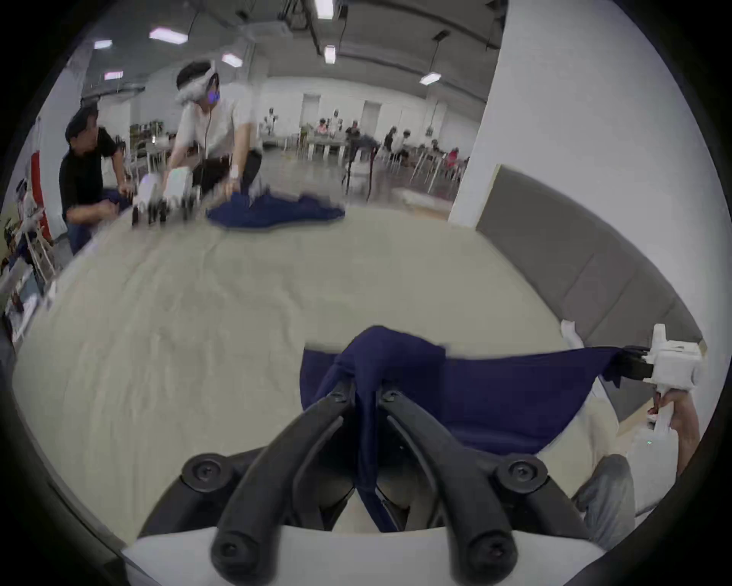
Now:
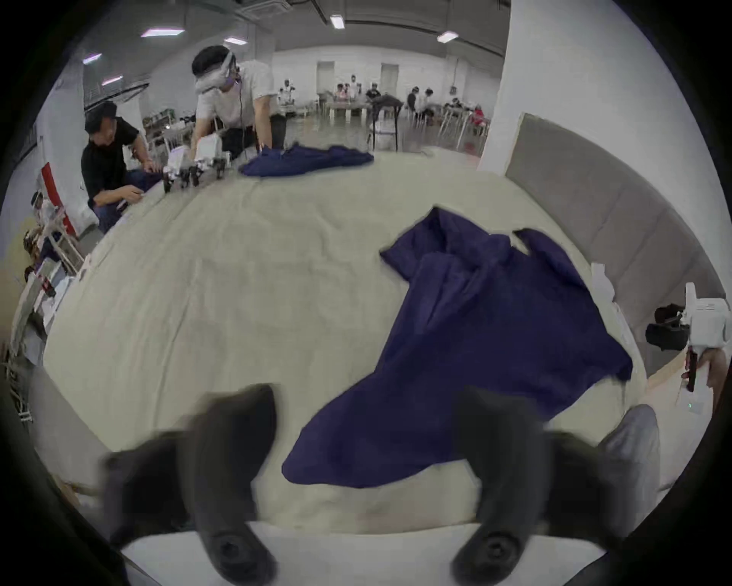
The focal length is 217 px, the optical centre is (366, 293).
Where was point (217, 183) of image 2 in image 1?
[183, 228]
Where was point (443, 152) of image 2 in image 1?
[414, 195]
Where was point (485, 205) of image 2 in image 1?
[455, 270]
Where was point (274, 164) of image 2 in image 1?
[242, 213]
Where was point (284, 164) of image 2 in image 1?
[252, 214]
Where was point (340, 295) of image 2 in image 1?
[301, 395]
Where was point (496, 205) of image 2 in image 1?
[466, 269]
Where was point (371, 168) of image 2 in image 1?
[341, 225]
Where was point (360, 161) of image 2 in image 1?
[331, 216]
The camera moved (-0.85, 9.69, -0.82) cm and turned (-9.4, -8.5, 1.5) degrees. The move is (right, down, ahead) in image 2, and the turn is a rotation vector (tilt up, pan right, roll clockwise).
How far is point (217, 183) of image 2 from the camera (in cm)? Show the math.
In image 1: (183, 228)
Lens distortion: too large to triangulate
Depth ≈ 60.0 cm
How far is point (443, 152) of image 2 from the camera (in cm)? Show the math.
In image 1: (414, 195)
Lens distortion: too large to triangulate
Depth ≈ 277.8 cm
